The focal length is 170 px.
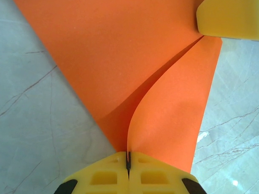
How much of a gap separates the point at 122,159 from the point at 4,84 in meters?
0.060

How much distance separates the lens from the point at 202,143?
117 millimetres

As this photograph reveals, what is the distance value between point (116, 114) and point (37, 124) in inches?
1.45

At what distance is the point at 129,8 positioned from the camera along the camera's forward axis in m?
0.079

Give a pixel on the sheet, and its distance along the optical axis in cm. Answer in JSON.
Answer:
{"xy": [121, 60], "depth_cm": 8.2}

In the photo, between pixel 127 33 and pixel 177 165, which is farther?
pixel 177 165

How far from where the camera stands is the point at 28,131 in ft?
0.235

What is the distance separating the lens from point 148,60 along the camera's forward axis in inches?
3.46

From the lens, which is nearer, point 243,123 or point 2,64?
point 2,64

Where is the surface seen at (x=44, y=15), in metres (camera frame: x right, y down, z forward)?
(-0.034, -0.033, 0.066)

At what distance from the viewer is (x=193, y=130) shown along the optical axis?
0.358ft

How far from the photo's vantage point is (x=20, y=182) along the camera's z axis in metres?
0.074

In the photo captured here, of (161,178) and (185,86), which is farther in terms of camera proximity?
(185,86)

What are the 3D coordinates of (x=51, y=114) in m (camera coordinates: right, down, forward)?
(-0.035, 0.008, 0.074)

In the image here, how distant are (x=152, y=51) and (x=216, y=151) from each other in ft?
0.302

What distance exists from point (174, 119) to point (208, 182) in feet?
0.227

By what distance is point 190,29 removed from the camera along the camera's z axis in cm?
9.5

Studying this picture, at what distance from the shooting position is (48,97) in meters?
0.072
